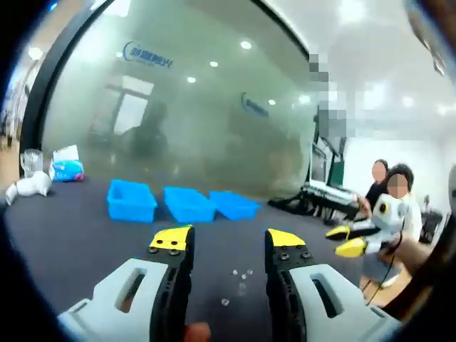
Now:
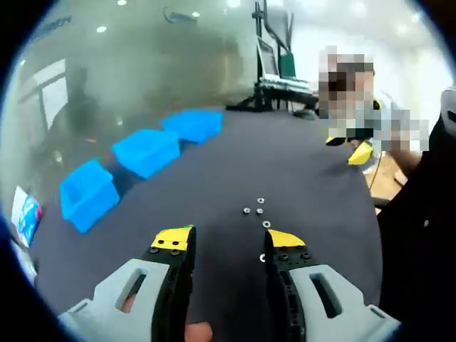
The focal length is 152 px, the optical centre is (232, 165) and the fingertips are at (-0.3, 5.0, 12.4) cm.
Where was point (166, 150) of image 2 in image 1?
[202, 212]
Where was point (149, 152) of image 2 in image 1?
[189, 206]
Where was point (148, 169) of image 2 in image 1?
[183, 217]
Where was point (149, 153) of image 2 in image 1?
[189, 207]
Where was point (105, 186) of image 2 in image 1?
[148, 206]
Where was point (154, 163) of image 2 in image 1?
[189, 216]
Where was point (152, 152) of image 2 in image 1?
[191, 207]
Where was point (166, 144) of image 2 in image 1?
[204, 208]
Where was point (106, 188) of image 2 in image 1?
[148, 208]
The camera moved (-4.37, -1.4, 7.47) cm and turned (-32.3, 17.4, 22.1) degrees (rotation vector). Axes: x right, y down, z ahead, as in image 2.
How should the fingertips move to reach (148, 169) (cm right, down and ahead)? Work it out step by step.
Match in image 1: (183, 217)
Lens distortion: too large to triangulate
Estimated depth ≈ 26.9 cm
Right of the camera ≈ -16.8 cm
Down from the camera ≈ 0.8 cm
From the fingertips = (right, down, depth) - fingertips = (-16.8, 0.8, 26.9) - (-0.3, 5.0, 12.4) = (-16.5, -4.2, 14.5) cm
Is that point where the fingertips would close? no
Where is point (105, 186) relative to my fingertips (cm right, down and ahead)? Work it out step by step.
Match in image 1: (148, 206)
Lens distortion: too large to triangulate
Estimated depth ≈ 17.9 cm
Right of the camera ≈ -20.7 cm
Down from the camera ≈ 3.5 cm
From the fingertips = (right, down, depth) - fingertips = (-20.7, 3.5, 17.9) - (-0.3, 5.0, 12.4) = (-20.4, -1.5, 5.5) cm
Is that point where the fingertips would close? no
